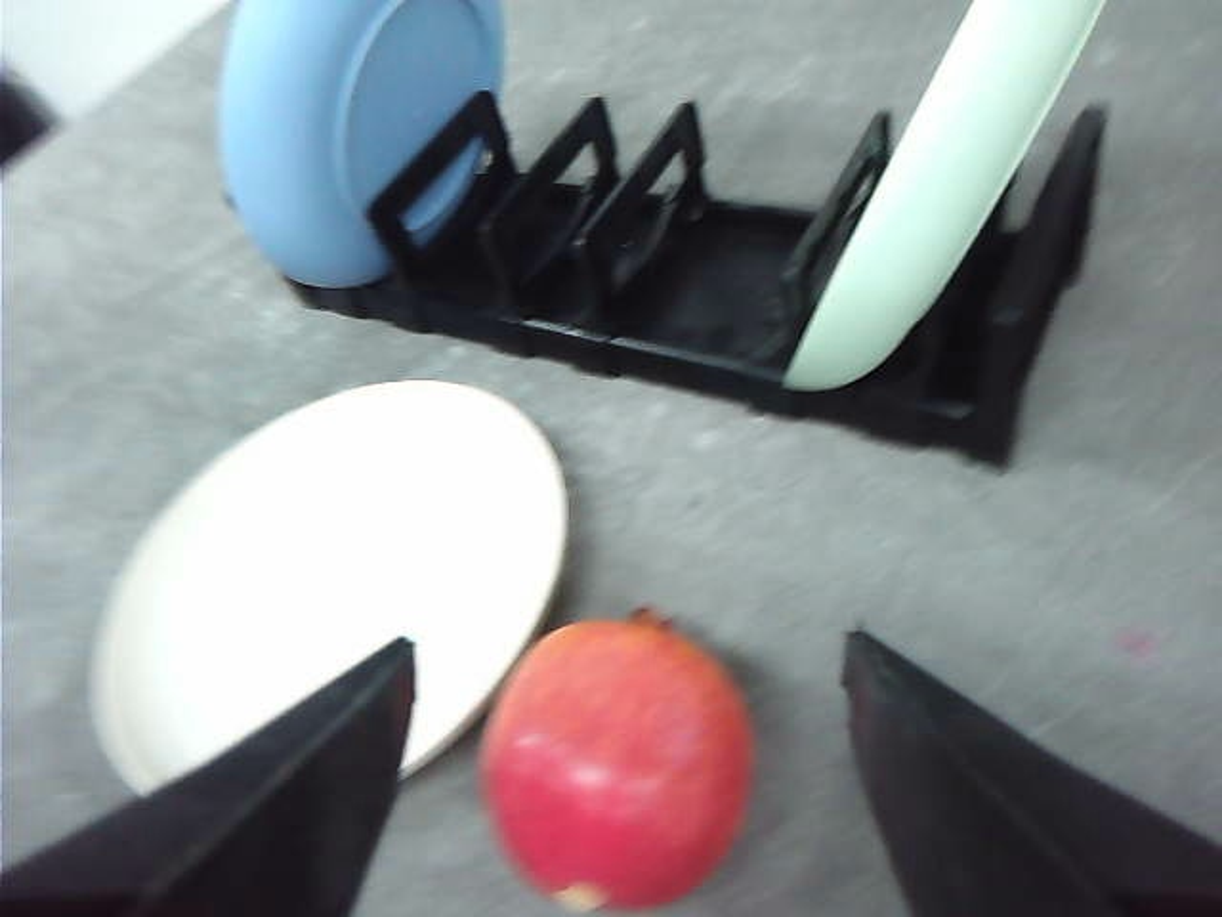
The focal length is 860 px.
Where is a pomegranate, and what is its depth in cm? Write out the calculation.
Location: (615, 763)
Opposite edges: (481, 786), (752, 742)
Apparent span = sqrt((752 - 481)**2 + (786 - 742)**2) = 275 px
Physical span ~ 7.7 cm
Depth = focal length * physical span / apparent span = 860 * 7.7 / 275 = 24.1 cm
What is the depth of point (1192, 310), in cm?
34.3
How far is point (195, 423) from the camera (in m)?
0.470
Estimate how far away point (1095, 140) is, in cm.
31.1
